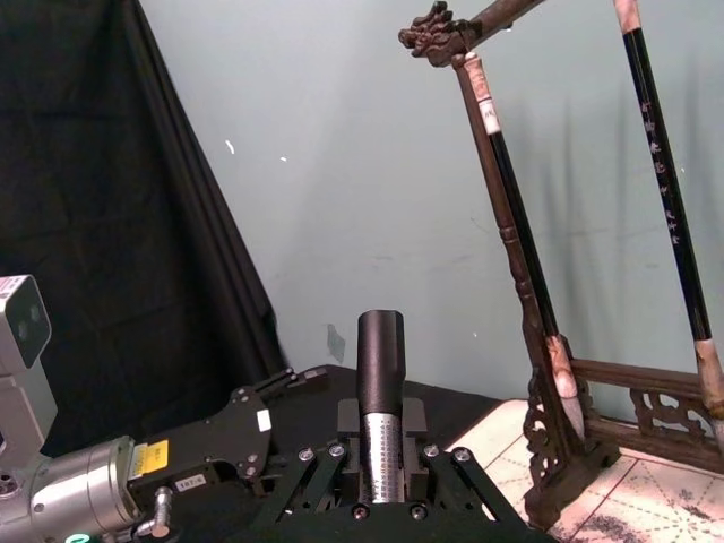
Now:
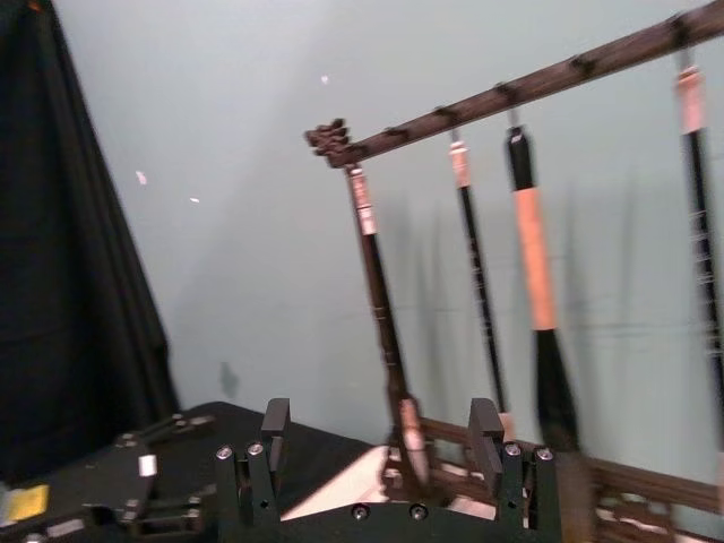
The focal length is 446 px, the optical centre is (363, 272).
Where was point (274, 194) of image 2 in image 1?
[365, 134]
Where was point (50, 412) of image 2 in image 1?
[175, 381]
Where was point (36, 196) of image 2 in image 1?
[139, 178]
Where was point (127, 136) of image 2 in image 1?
[212, 108]
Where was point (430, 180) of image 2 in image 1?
[556, 73]
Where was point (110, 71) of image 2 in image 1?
[189, 45]
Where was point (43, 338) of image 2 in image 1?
[161, 312]
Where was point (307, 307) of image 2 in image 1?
[412, 254]
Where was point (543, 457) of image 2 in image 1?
on the gripper
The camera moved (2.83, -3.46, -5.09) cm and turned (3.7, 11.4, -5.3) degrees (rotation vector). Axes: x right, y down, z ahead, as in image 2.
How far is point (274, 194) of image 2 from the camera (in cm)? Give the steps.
In image 1: (365, 134)
Lens distortion: small
Without the rotation = (365, 134) rotated by (-3.7, -11.4, 5.3) degrees = (288, 160)
Disparity in y = 160 - 194 = -34 px
Pixels from centre = 160 - 272 = -112 px
Depth = (focal length · move down - pixels from centre · move ahead) / disparity = (446 · (-3.46) - (-112) · (-5.09)) / (-34) = (-1543.16 - 570.08) / (-34) = -2113.24 / (-34) = 62.2 cm
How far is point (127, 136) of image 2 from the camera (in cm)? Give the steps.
In image 1: (212, 108)
Lens distortion: small
Without the rotation = (212, 108) rotated by (-3.7, -11.4, 5.3) degrees = (126, 109)
Disparity in y = 109 - 136 = -27 px
Pixels from centre = 109 - 272 = -163 px
Depth = (focal length · move down - pixels from centre · move ahead) / disparity = (446 · (-3.46) - (-163) · (-5.09)) / (-27) = (-1543.16 - 829.67) / (-27) = -2372.83 / (-27) = 87.9 cm
